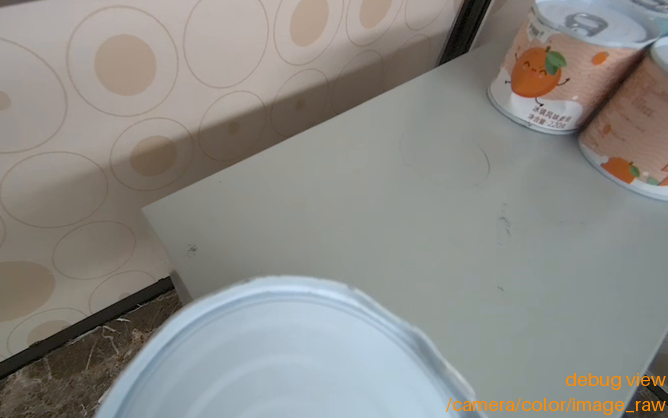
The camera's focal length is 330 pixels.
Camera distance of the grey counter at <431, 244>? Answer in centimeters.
Approx. 19.1 cm.
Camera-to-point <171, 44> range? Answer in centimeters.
Approx. 32.7 cm.
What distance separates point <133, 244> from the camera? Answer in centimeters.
Approx. 45.5 cm.
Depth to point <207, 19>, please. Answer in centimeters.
Approx. 33.6 cm.
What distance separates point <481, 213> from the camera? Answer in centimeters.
Approx. 21.2 cm.
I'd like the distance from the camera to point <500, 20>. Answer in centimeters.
Approx. 59.5 cm.
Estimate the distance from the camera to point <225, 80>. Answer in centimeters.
Approx. 39.4 cm.
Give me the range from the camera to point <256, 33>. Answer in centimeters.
Approx. 38.3 cm.
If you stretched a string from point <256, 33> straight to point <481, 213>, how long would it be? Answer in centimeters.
Approx. 31.3 cm.
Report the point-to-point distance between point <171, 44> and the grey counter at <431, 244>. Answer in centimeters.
Approx. 31.2 cm.
